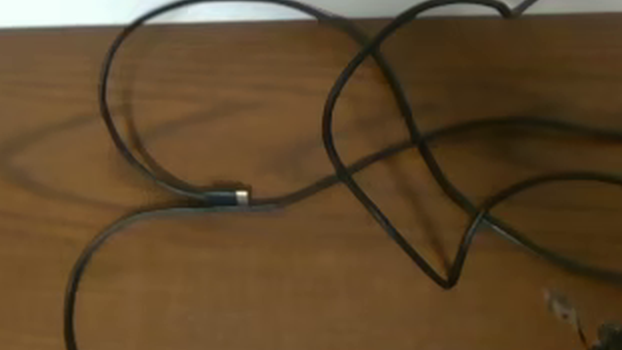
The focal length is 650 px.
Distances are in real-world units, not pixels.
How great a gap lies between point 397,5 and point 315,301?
7.89 inches

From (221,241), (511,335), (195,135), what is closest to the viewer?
(511,335)

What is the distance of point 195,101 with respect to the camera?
0.44 m

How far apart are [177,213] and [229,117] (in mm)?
73

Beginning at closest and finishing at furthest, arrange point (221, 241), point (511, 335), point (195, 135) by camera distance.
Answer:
1. point (511, 335)
2. point (221, 241)
3. point (195, 135)

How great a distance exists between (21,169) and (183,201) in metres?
0.12

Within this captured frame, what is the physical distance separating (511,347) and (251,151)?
0.627ft

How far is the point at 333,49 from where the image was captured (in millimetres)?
443

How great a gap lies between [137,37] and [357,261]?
0.733 feet

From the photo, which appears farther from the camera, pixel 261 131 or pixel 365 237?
pixel 261 131

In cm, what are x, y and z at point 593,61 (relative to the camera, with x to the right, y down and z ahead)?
(17.8, -7.3, 42.8)

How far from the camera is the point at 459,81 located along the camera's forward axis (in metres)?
0.43

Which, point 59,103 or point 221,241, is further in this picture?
point 59,103

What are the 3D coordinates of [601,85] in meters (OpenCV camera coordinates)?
(0.180, -0.057, 0.423)

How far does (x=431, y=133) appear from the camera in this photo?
1.370 feet

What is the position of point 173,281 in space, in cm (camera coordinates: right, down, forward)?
(-8.5, 6.5, 39.5)

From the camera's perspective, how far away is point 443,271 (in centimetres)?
38.8

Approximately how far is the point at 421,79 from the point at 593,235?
13.8cm

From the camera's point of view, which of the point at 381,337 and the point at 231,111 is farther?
the point at 231,111

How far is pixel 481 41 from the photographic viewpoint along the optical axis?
43.8 cm

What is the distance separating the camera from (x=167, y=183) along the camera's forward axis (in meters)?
0.41

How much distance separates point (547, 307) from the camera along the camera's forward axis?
37.8 cm

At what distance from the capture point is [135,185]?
1.370 ft
